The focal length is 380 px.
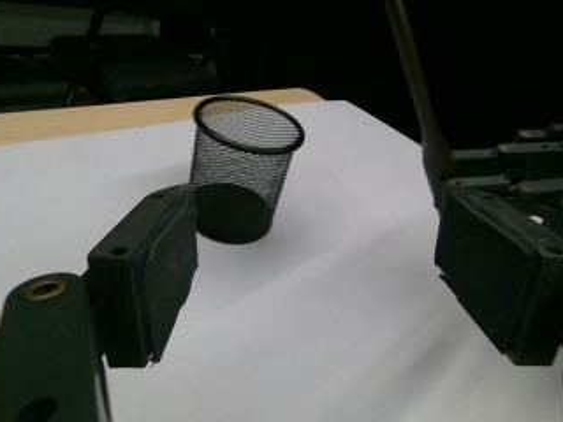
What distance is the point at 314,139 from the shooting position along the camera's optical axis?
53.6cm

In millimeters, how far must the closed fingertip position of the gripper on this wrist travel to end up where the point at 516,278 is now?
51

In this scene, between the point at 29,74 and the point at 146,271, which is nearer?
the point at 146,271

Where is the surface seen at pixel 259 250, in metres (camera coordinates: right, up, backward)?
(-0.019, -0.035, -0.338)

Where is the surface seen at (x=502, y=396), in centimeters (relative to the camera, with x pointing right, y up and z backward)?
(16.6, -14.0, -27.9)

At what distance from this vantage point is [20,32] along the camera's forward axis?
54.91 inches

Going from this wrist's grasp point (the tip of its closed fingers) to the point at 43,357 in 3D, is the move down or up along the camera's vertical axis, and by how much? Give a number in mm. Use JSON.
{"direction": "down", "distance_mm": 19}

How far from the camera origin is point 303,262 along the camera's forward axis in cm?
34.0

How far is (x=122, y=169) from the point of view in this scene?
0.378 m

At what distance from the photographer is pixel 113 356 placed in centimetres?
7.8

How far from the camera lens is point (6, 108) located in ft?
4.983

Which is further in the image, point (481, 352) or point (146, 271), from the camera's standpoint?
point (481, 352)

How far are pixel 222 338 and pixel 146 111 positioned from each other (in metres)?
0.369

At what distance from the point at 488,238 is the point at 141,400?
0.211 m

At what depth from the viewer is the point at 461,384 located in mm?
279

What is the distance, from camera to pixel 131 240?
3.00 inches

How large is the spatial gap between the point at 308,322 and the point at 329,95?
1.399 meters

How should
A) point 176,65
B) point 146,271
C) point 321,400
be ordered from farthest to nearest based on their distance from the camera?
point 176,65 → point 321,400 → point 146,271

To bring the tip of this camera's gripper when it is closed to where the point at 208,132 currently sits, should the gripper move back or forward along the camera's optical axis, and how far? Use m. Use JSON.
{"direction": "forward", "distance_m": 0.167}

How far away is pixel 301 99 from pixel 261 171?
441 mm

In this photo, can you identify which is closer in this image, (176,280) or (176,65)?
(176,280)

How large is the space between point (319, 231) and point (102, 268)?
1.043 ft

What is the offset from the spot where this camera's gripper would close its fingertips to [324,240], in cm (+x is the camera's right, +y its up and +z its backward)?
(2.9, -2.6, -26.0)

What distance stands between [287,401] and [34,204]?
0.250m

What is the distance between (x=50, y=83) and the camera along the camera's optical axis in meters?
1.759

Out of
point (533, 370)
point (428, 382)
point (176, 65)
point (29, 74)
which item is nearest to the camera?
point (428, 382)

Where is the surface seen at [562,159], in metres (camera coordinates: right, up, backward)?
(0.177, 0.033, -0.233)
